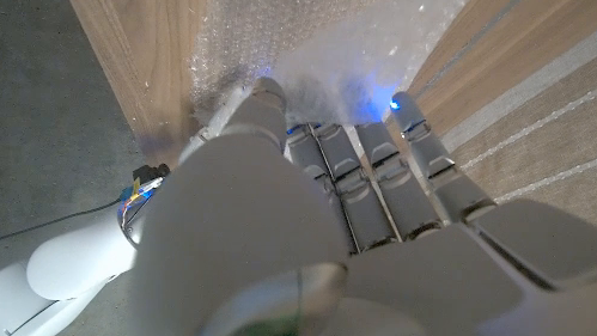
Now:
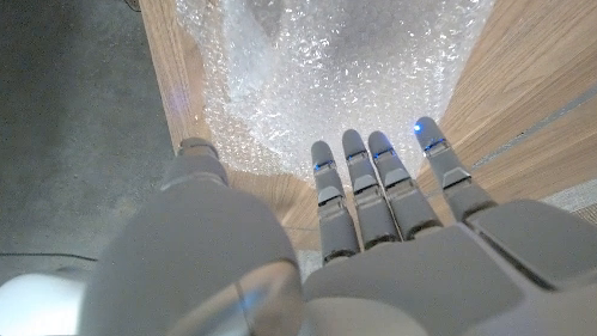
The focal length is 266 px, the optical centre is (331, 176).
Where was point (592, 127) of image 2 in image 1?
[525, 27]
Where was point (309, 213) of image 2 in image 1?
hidden
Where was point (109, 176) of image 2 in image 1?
[54, 170]
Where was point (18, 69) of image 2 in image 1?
out of view
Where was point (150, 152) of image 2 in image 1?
[92, 135]
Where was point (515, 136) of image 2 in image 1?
[461, 48]
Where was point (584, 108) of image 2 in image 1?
[517, 9]
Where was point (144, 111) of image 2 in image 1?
[69, 91]
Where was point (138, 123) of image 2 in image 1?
[67, 106]
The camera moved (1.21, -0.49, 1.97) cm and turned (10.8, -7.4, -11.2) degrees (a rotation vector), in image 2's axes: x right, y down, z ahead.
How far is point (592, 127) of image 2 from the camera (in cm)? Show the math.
Match in image 1: (525, 27)
Lens distortion: small, but non-square pixels can throw off triangulation
Depth by eye ~ 36.4 cm
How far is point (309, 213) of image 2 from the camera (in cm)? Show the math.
Match in image 1: hidden, so can't triangulate
Depth by eye ~ 61.2 cm
